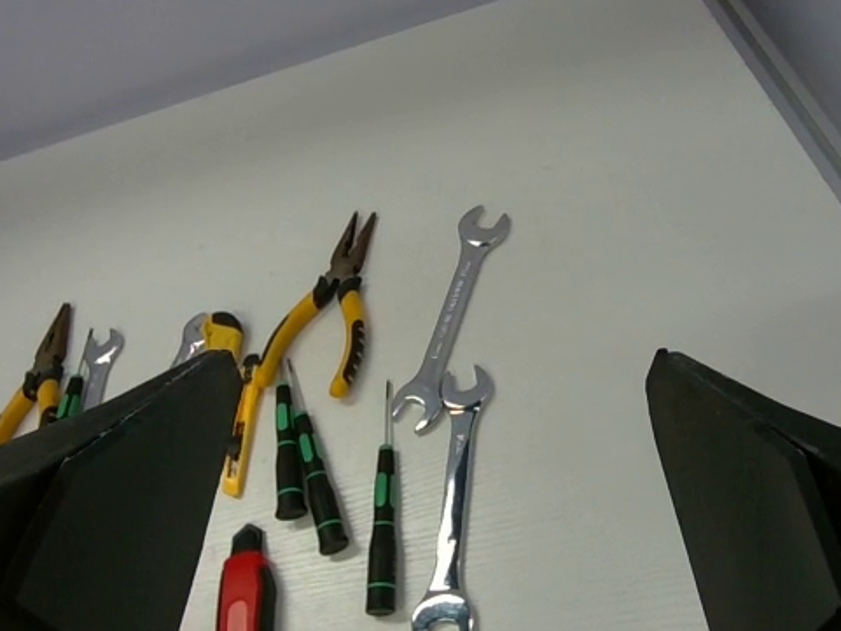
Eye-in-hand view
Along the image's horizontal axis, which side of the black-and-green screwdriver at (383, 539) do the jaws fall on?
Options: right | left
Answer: right
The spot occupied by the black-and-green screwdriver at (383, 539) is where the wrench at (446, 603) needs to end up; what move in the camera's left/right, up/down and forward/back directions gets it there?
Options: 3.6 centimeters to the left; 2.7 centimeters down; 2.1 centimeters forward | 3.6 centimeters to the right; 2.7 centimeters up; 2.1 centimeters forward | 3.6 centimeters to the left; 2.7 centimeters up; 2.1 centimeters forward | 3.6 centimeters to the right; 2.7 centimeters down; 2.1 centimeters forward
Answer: 3.6 centimeters to the left; 2.7 centimeters up; 2.1 centimeters forward
